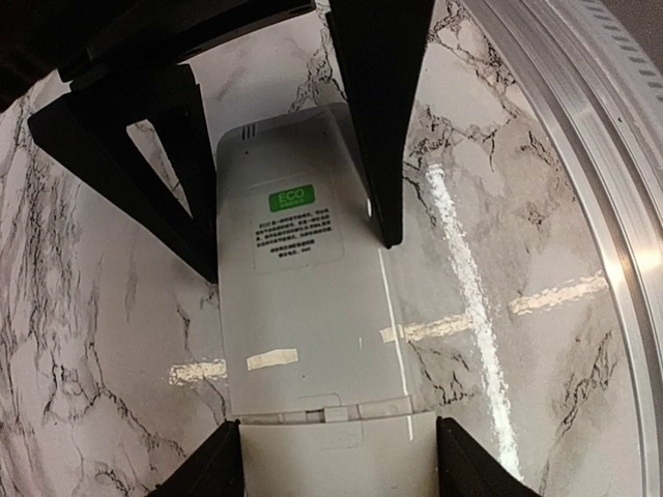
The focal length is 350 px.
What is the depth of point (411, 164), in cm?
13.0
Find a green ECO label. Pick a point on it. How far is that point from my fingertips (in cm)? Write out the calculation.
Where the fingertips would meet: at (341, 437), depth ≈ 9.3 cm
Green ECO label: at (303, 196), depth ≈ 11.0 cm
Forward = object depth − fingertip depth = 11.0 − 9.3 = 1.7 cm
Right of the fingertips ≈ -1.2 cm
Down from the fingertips ≈ -7.2 cm
Distance = √(forward² + right² + down²) = √(1.7² + (-1.2)² + (-7.2)²) = 7.5 cm
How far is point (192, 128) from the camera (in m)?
0.11
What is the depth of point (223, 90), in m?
0.15
